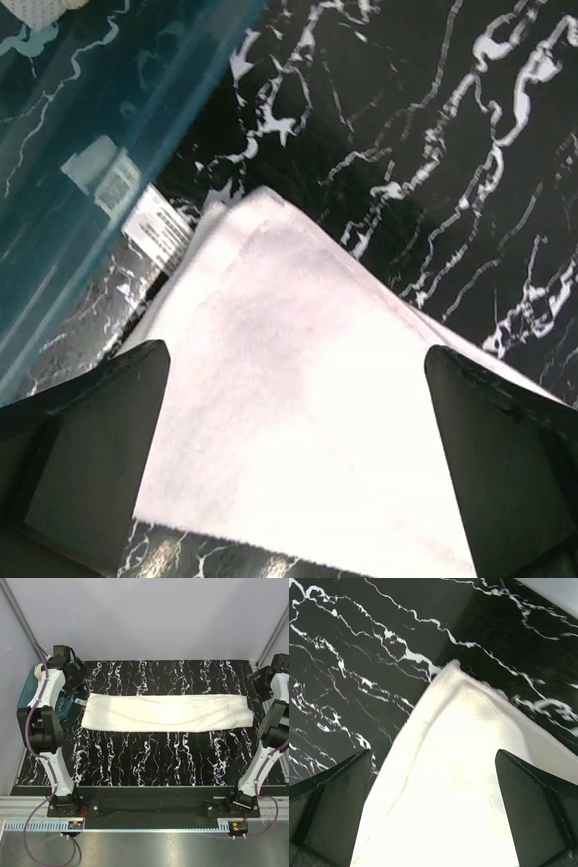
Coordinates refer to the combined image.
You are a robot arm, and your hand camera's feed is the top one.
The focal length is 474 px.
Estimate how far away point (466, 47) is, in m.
0.271
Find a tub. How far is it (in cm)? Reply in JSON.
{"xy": [22, 182], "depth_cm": 21.1}
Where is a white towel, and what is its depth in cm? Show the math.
Pixel: (301, 411)
Edge pixels: (248, 542), (403, 301)
Apparent size = sqrt((403 - 248)**2 + (542 - 301)**2) = 287 px
Physical size ~ 19.5 cm
Depth = focal length * physical size / apparent size = 474 * 19.5 / 287 = 32.2 cm
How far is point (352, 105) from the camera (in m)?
0.258
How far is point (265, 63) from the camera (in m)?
0.233
